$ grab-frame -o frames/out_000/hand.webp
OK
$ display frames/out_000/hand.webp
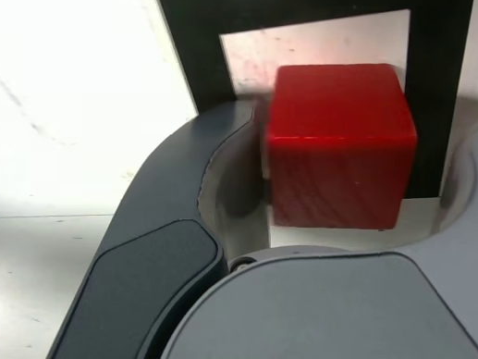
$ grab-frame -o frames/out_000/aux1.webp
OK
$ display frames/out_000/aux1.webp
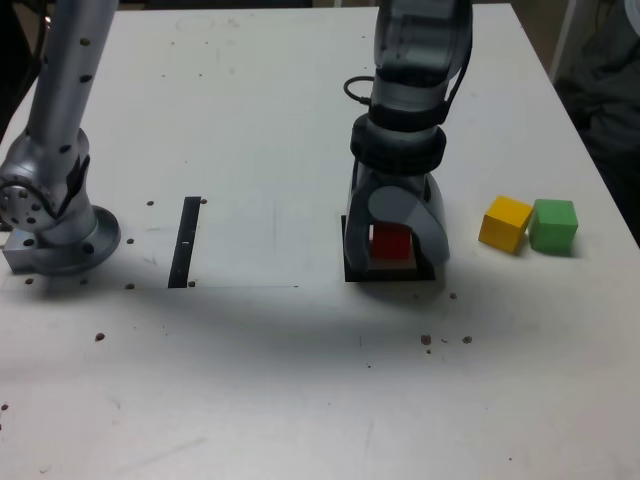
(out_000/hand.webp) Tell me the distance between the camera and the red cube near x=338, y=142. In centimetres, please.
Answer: 9.6 centimetres
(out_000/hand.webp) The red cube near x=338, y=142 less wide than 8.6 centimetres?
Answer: yes
